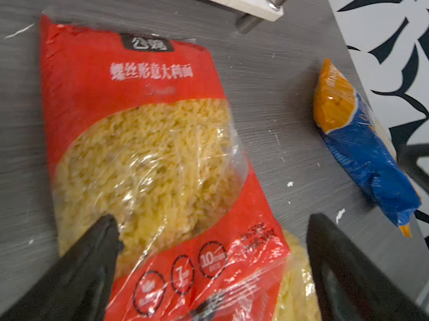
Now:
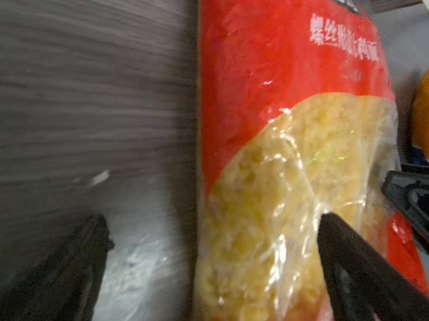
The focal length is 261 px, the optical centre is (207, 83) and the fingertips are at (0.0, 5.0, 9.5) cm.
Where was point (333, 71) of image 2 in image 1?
[135, 93]
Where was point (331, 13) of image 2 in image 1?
[131, 58]
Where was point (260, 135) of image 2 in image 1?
[72, 147]
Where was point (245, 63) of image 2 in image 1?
[59, 106]
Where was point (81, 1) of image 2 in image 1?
out of view
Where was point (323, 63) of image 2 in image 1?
[124, 91]
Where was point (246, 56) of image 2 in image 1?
[60, 102]
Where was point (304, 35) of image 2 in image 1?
[103, 78]
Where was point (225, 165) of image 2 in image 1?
[55, 170]
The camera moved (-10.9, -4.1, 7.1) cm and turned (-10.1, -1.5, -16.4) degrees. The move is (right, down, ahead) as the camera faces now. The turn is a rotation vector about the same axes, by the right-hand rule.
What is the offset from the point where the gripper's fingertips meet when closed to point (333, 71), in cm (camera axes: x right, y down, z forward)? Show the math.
Match in image 1: (135, 93)
Lens distortion: small
Without the rotation = (135, 93) rotated by (10.1, 1.5, 16.4) degrees = (148, 27)
Parallax in x = 148 - 333 = -185 px
Pixels from centre = 148 - 207 = -59 px
Depth = (focal length × move right - pixels from centre × move ahead) / parallax = (261 × (-10.9) - (-59) × 7.1) / (-185) = (-2844.9 - (-418.9)) / (-185) = -2426 / (-185) = 13.1 cm
Right of the camera = (x - centre x) × depth / focal length = (333 - 207) × 13.1 / 261 = 6.3 cm
Down from the camera = (y - centre y) × depth / focal length = (71 - 83) × 13.1 / 261 = -0.6 cm
From the fingertips = (right, down, depth) - fingertips = (6.3, -0.6, 13.1) - (0.0, 5.0, 9.5) = (6.3, -5.6, 3.6) cm
Between the fingers? no
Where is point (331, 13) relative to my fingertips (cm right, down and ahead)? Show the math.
Match in image 1: (131, 58)
Lens distortion: small
Without the rotation = (131, 58) rotated by (10.1, 1.5, 16.4) degrees = (153, -9)
Parallax in x = 153 - 331 = -178 px
Pixels from centre = 153 - 207 = -54 px
Depth = (focal length × move right - pixels from centre × move ahead) / parallax = (261 × (-10.9) - (-54) × 7.1) / (-178) = (-2844.9 - (-383.4)) / (-178) = -2461.5 / (-178) = 13.8 cm
Right of the camera ≈ 6.5 cm
Down from the camera ≈ -3.5 cm
From the fingertips = (right, down, depth) - fingertips = (6.5, -3.5, 13.8) - (0.0, 5.0, 9.5) = (6.5, -8.5, 4.3) cm
Between the fingers? no
